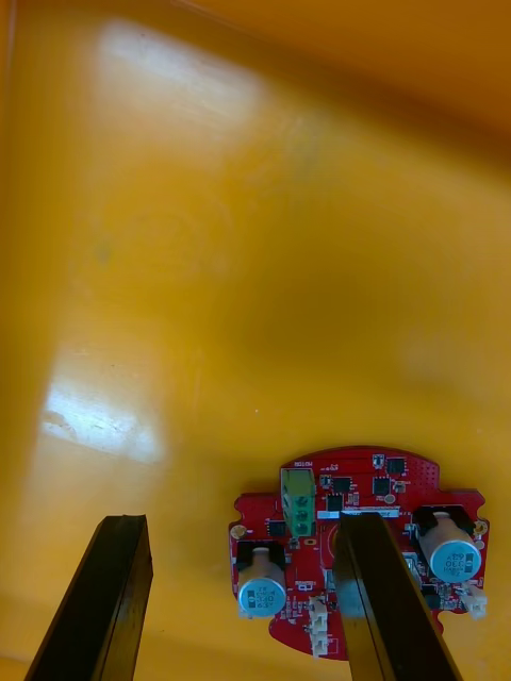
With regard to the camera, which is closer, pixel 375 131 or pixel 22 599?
pixel 375 131

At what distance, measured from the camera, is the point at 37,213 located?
116 mm

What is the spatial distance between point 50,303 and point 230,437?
0.235 feet

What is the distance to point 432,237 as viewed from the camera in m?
0.115

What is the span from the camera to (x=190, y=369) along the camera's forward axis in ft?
0.435

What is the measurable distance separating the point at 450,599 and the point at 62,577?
0.152 m

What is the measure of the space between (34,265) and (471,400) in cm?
14.1

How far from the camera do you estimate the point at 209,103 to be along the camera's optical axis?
0.104 m

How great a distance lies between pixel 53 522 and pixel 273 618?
9.2 centimetres

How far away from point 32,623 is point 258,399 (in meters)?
0.152

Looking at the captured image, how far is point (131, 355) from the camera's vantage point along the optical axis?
0.431 ft

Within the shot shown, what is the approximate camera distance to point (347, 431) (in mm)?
139

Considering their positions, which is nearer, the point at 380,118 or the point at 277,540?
the point at 380,118

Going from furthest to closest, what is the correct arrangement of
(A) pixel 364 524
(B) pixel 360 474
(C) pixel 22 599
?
(C) pixel 22 599 > (B) pixel 360 474 > (A) pixel 364 524

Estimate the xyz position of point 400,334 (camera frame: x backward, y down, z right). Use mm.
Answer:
(-126, 1, 47)

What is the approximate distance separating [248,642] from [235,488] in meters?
0.087

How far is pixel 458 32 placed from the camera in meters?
0.097

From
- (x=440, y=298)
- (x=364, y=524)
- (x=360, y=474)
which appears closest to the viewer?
(x=364, y=524)

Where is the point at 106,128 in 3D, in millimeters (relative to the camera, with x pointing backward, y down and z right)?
(-107, -52, -36)

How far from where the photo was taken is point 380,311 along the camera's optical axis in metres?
0.123

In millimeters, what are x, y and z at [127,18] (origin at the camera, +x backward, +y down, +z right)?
(-98, -74, -28)

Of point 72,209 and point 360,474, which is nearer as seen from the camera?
point 72,209

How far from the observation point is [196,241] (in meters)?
0.117
